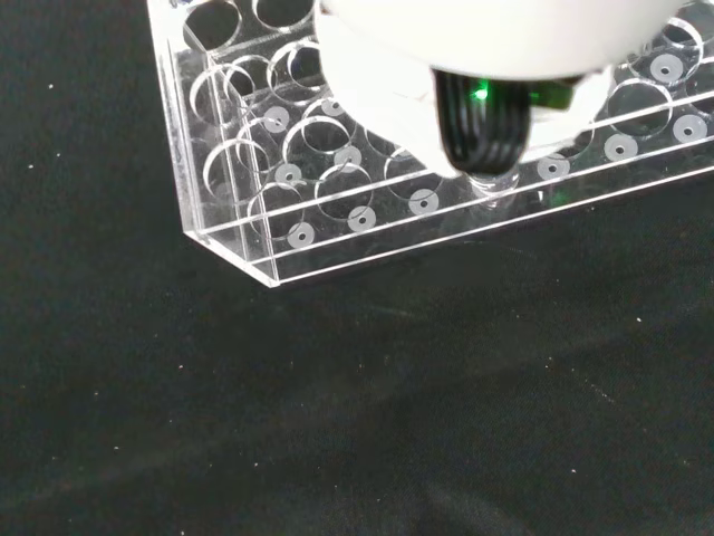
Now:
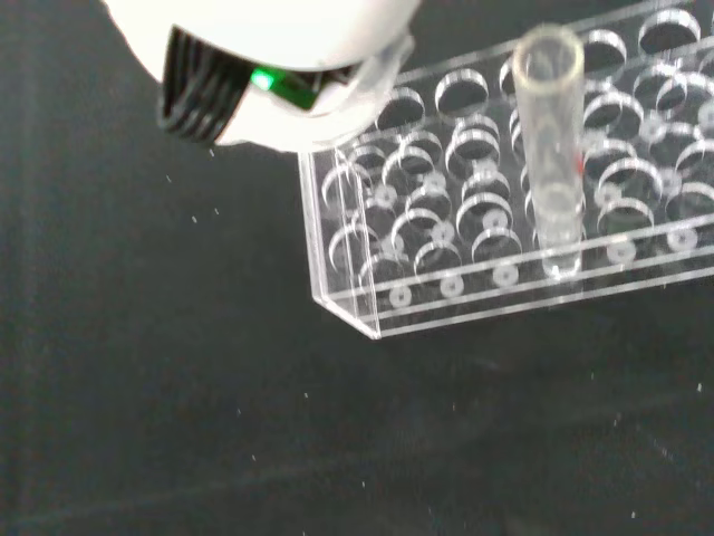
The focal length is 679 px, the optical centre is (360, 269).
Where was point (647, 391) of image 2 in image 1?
[580, 328]
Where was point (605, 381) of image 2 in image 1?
[532, 320]
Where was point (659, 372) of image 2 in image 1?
[593, 305]
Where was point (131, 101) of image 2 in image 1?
out of view
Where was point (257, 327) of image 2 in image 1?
[114, 287]
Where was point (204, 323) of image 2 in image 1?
[46, 286]
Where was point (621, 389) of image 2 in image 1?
[552, 328]
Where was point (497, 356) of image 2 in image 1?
[408, 301]
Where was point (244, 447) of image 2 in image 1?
[104, 434]
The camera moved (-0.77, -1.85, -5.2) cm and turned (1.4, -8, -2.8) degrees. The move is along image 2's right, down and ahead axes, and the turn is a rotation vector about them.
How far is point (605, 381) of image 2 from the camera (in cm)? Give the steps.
In image 1: (532, 320)
Lens distortion: small
Without the rotation = (532, 320) rotated by (-1.4, 8, 2.8) degrees = (634, 351)
Disparity in y = 351 − 381 = -30 px
Pixels from centre = 351 − 269 = 82 px
Depth = (focal length × move down − pixels from centre × move ahead) / disparity = (679 × (-1.85) − 82 × (-5.2)) / (-30) = (-1256.15 − (-426.4)) / (-30) = -829.75 / (-30) = 27.7 cm
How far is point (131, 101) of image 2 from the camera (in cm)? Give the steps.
In image 1: out of view, so can't triangulate
Estimated depth ≈ 38.8 cm
